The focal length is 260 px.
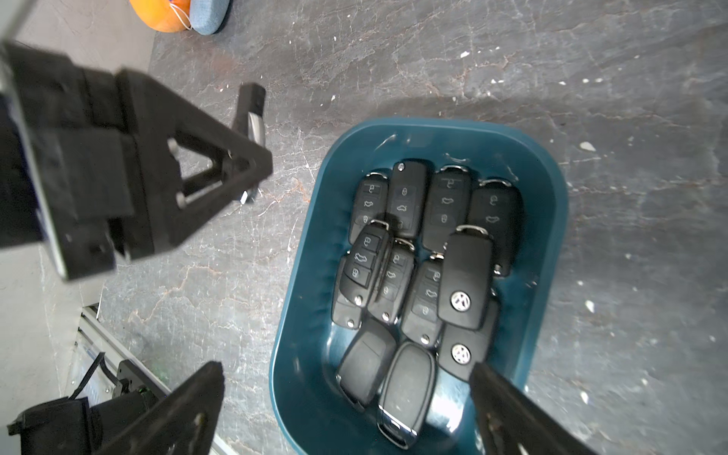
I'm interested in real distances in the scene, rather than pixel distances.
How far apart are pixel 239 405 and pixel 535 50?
454 millimetres

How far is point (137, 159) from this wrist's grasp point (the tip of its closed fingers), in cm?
11.1

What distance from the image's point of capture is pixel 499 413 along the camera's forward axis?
77 millimetres

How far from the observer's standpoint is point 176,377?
1.241 ft

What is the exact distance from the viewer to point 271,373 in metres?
0.214

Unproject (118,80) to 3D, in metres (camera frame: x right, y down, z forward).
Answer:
(-0.088, -0.052, 0.097)

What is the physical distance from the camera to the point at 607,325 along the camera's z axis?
170 mm

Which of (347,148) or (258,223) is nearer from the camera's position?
(347,148)

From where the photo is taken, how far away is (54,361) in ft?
1.757

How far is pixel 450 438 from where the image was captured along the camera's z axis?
20.2cm

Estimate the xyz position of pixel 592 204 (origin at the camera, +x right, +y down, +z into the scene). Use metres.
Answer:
(0.171, -0.015, 0.180)

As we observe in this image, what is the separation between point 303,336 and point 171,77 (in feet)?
1.711

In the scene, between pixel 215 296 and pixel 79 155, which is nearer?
pixel 79 155

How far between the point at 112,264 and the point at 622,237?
0.280 m

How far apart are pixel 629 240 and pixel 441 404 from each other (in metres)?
0.174

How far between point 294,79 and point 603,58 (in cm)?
29.7

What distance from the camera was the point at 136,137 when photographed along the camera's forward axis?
0.095 metres

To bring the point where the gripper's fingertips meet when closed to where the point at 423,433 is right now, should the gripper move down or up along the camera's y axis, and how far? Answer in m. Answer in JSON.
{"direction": "down", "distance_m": 0.109}

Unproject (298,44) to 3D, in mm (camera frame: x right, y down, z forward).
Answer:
(-66, -218, 326)

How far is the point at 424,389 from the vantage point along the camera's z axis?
204 mm

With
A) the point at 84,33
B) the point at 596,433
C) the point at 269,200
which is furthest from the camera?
the point at 84,33

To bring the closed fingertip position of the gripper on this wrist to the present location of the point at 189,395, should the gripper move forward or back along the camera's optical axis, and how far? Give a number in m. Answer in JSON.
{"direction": "back", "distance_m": 0.019}

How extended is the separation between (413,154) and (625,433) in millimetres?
223

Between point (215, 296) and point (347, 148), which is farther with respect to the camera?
point (215, 296)

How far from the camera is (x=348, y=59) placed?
0.945 feet

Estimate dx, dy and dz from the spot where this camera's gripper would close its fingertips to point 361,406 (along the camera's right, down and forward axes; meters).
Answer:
(0.009, 0.099, 0.134)

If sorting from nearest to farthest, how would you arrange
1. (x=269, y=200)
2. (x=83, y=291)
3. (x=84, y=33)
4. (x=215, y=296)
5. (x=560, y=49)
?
(x=560, y=49)
(x=269, y=200)
(x=215, y=296)
(x=84, y=33)
(x=83, y=291)
